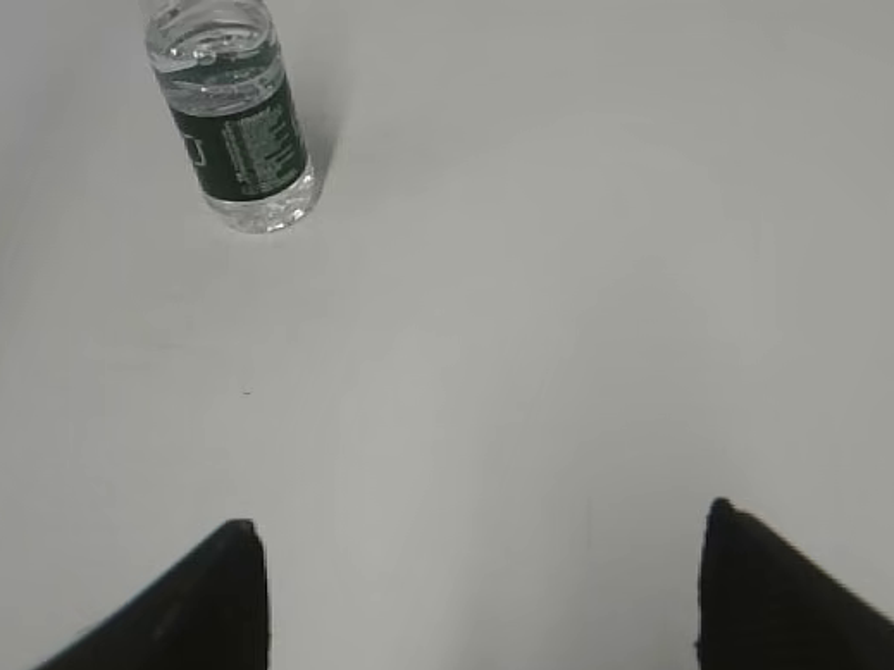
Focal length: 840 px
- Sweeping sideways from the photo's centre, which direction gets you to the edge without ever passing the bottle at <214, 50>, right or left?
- Right
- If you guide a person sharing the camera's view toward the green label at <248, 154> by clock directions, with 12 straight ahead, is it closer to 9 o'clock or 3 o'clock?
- 9 o'clock
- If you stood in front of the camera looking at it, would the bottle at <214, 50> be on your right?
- Yes
